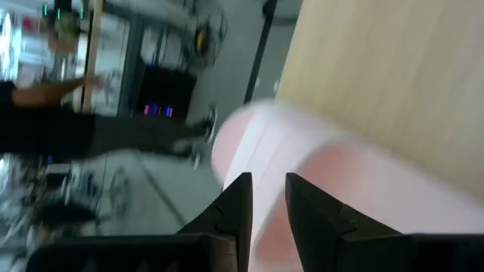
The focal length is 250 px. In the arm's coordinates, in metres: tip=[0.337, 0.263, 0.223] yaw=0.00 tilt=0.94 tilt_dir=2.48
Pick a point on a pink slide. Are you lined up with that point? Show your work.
Pink slide: at (276, 140)
Going straight down, the gripper lands at: (352, 180)
Gap right in the image ≈ -0.026 m
Gap up in the image ≈ 0.026 m
Image right, in the arm's axes = (cos(yaw), sin(yaw)) = (cos(0.00), sin(0.00)) = (1.000, 0.000)
Image up, in the arm's axes = (-sin(yaw), cos(yaw)) = (0.000, 1.000)
Move = gap right × image right + gap up × image up = -0.026 × (1.000, 0.000) + 0.026 × (0.000, 1.000) = (-0.026, 0.026) m
Goal = tip + move = (0.337, 0.263) + (-0.026, 0.026) = (0.311, 0.289) m
Distance to move = √((-0.026)² + 0.026²) = 0.037 m
Lined up (within 0.02 m)? 0.037 ≥ 0.02, so no
